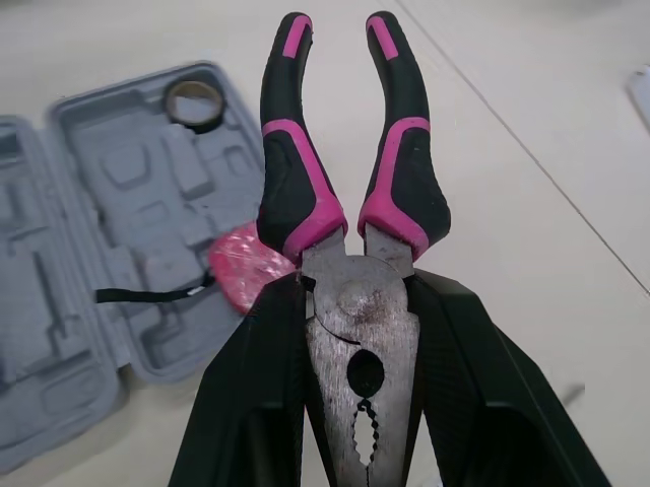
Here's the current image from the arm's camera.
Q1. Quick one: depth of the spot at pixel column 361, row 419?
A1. 3.0 inches

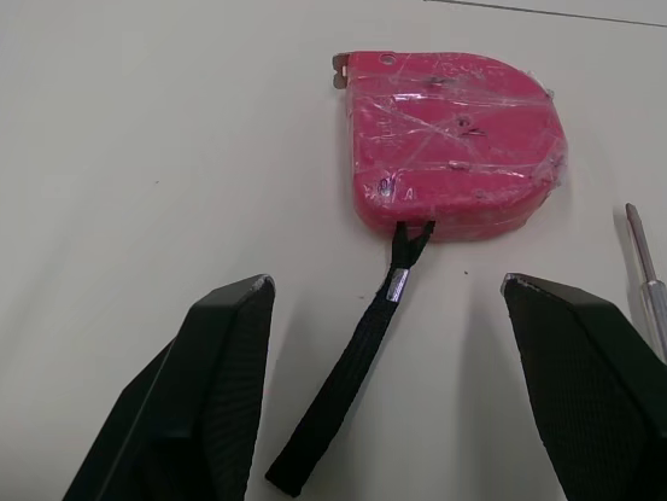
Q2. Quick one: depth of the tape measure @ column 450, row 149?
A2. 4.9 inches

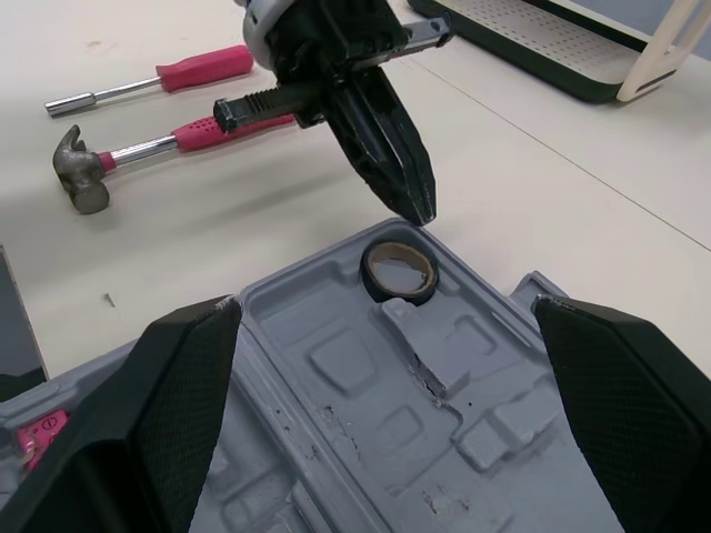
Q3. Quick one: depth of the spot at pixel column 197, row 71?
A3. 14.1 inches

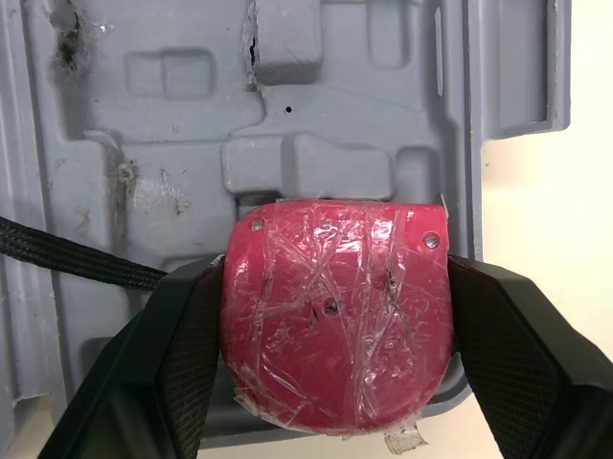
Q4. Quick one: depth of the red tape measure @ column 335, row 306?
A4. 3.4 inches

